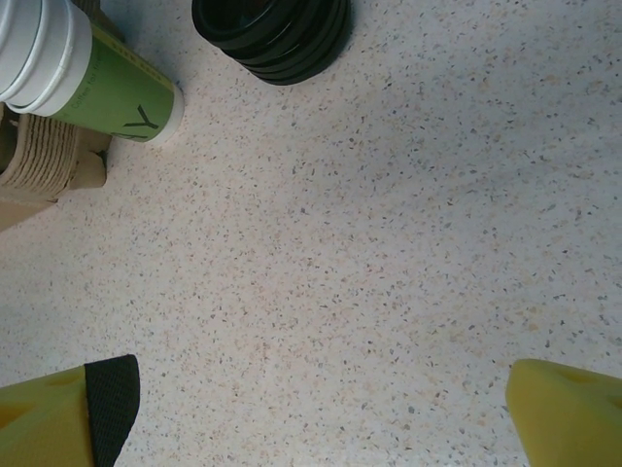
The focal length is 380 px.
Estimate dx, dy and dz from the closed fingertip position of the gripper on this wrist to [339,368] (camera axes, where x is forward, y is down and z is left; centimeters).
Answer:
(14.9, 4.9, -1.6)

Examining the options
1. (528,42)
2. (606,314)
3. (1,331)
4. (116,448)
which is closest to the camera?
(116,448)

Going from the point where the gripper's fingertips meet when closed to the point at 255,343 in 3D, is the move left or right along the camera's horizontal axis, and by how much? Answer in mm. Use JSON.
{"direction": "left", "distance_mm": 43}

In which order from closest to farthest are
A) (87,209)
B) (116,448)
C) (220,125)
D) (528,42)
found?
(116,448), (528,42), (220,125), (87,209)

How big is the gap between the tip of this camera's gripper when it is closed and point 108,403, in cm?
4.7

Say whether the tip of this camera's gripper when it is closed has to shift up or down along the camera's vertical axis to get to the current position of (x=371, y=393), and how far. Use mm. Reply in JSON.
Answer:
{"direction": "down", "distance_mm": 60}

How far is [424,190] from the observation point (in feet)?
0.761

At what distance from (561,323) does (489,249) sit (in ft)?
0.164

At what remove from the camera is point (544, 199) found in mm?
201

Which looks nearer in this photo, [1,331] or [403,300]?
[403,300]

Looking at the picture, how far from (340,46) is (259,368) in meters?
0.233

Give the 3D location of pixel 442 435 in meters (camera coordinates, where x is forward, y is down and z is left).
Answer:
(0.209, 0.109, -0.072)

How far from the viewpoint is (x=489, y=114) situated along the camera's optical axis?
0.220 meters

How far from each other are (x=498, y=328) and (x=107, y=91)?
0.974 feet

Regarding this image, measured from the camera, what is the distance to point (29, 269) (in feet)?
1.419

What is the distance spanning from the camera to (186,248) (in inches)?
12.60

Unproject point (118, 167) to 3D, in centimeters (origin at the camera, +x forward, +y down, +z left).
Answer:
(37.9, -7.0, 19.5)

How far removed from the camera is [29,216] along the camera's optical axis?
1.457ft

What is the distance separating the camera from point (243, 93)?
31.3 cm

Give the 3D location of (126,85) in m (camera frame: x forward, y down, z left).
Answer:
(0.279, -0.112, 0.137)

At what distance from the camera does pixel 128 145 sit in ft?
1.232

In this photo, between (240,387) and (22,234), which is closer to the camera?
(240,387)

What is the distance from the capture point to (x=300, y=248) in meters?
0.268

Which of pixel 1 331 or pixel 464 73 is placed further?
pixel 1 331

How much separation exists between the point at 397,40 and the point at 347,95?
4.8 centimetres

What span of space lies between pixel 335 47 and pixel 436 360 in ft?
0.689

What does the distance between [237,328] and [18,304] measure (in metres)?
0.320
